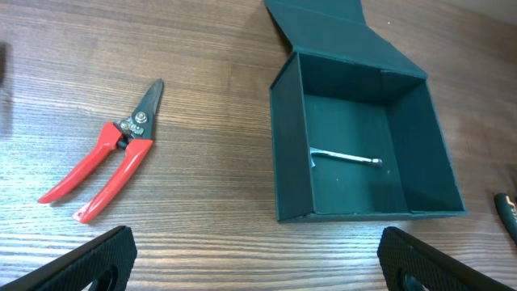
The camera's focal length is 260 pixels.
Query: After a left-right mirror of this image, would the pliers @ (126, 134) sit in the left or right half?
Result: Right.
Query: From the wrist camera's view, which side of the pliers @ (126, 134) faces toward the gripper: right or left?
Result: Right.
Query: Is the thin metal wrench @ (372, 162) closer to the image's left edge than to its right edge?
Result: No.
